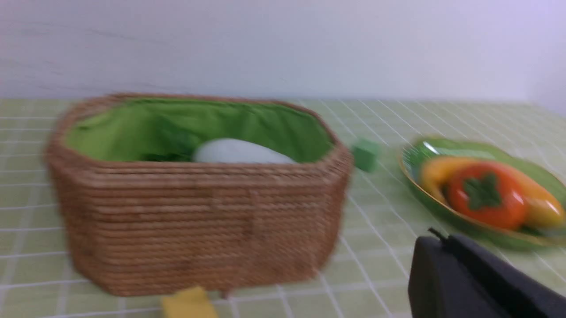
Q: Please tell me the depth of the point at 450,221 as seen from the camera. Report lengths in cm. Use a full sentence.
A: From where the picture was taken, the point at 450,221 is about 49.9 cm away.
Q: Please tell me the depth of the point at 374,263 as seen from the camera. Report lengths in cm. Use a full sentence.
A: From where the picture was taken, the point at 374,263 is about 44.4 cm away.
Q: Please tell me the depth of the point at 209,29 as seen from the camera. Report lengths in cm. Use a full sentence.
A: From where the picture was taken, the point at 209,29 is about 72.9 cm away.
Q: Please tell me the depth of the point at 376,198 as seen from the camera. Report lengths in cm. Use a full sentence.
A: From where the picture was taken, the point at 376,198 is about 56.4 cm away.
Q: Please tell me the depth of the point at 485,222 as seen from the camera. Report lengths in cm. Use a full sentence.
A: From where the picture was taken, the point at 485,222 is about 49.2 cm away.
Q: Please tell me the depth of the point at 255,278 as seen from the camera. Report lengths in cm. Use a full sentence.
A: From where the picture was taken, the point at 255,278 is about 38.1 cm away.
